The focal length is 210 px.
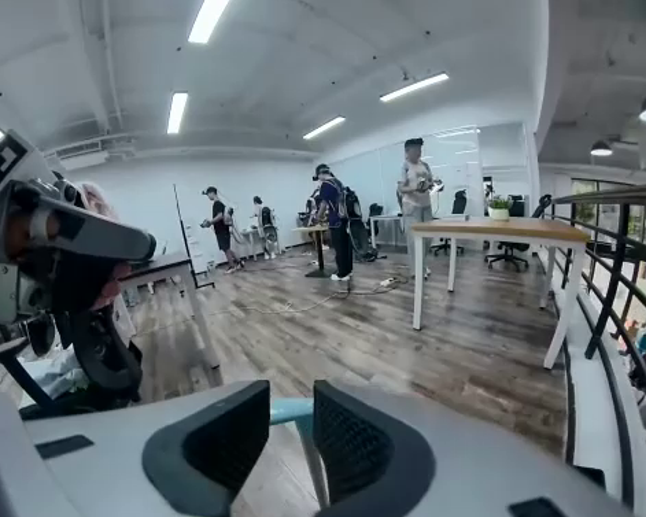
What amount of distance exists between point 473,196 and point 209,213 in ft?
18.809

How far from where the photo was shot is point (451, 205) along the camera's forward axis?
405.8 centimetres

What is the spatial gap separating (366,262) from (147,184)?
4860 millimetres

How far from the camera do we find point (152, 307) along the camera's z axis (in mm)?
2366

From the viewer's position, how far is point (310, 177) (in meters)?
6.377

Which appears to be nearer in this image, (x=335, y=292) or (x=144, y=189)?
(x=335, y=292)

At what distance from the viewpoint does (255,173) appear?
17.137 feet

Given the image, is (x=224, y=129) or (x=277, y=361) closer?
(x=277, y=361)

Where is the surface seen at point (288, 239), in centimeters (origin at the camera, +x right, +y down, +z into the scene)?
(-99.3, -57.1, 600.8)

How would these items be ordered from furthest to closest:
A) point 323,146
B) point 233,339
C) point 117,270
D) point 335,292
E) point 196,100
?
point 323,146, point 196,100, point 335,292, point 233,339, point 117,270

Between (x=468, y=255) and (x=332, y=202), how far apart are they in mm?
2718

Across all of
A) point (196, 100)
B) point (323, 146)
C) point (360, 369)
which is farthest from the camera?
point (323, 146)

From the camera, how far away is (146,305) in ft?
8.182

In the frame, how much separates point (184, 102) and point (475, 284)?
4460mm

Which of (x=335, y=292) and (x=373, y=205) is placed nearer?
(x=335, y=292)

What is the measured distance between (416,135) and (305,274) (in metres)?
3.980

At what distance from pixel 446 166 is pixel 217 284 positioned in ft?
16.527

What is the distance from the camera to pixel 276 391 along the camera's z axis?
3.243 ft

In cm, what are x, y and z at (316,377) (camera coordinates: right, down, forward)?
(-2.7, 69.0, 108.8)

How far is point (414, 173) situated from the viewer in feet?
7.870

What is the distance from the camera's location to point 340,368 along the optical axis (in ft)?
3.799

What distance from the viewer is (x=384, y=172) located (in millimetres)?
4972

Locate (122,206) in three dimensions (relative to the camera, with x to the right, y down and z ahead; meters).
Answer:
(-4.147, -1.234, 3.189)
